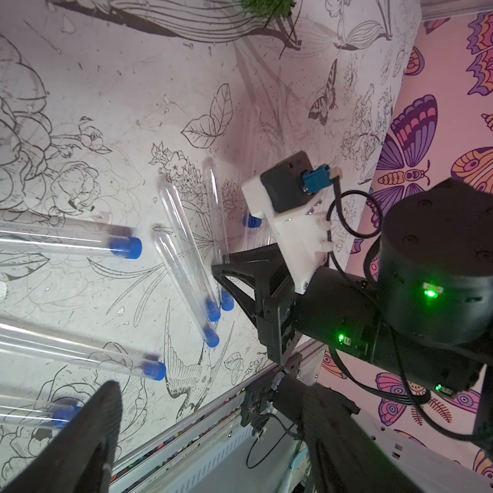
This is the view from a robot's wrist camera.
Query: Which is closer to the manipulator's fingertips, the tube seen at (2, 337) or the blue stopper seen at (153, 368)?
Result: the tube
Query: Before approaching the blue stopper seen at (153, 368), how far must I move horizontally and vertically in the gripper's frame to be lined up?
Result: left by 5.8 cm, then down by 12.7 cm
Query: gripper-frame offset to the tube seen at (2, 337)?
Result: left by 12.7 cm, then down by 3.5 cm, then forward by 6.1 cm
